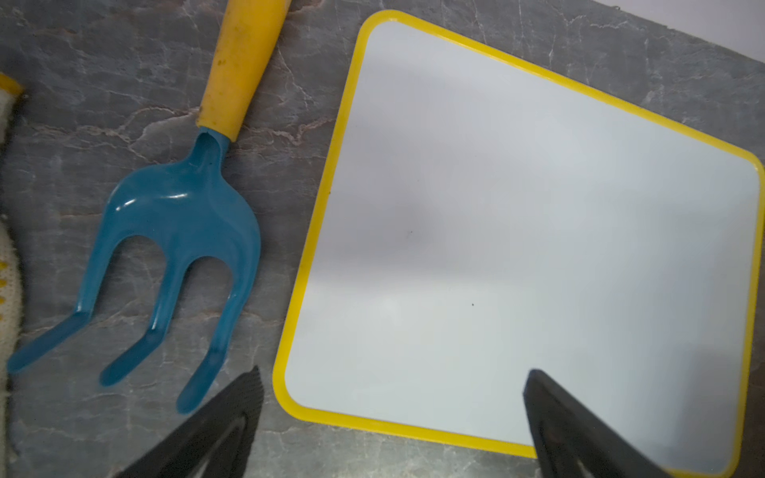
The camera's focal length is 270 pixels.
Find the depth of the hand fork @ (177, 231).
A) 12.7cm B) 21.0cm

A) 12.7cm

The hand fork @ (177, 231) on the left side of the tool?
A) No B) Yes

B) Yes

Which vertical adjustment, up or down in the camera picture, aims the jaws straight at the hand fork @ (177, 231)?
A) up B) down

A) up

